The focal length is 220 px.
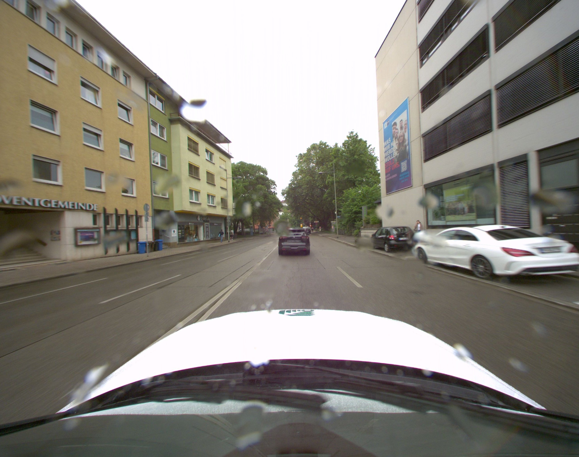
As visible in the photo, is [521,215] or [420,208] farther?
[420,208]

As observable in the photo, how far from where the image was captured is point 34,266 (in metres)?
11.2

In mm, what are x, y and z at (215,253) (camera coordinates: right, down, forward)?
(-5651, 1841, 15566)

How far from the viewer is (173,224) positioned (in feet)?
72.9

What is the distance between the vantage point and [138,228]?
17994 mm

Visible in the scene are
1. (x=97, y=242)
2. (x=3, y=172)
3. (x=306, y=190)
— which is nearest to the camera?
(x=3, y=172)

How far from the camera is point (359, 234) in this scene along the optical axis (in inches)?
1104

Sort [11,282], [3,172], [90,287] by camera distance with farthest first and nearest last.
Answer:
[3,172] → [11,282] → [90,287]

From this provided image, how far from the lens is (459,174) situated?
474 inches

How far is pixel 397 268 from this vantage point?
25.4ft

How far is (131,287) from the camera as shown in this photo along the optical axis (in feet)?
20.3

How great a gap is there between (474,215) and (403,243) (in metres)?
3.95

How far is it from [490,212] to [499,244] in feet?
26.4

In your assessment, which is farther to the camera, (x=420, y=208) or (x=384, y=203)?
(x=384, y=203)

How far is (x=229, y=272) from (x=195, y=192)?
2049 centimetres

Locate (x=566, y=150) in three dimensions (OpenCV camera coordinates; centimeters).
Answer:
(968, -269, 768)

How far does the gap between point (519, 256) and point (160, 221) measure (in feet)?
81.9

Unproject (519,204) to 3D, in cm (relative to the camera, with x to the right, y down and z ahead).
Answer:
(957, -94, 917)

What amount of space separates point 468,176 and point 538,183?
357 cm

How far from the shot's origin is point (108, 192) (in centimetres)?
1550

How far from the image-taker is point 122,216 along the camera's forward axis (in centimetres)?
1672

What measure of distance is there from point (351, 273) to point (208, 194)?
2486cm

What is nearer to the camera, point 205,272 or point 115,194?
point 205,272
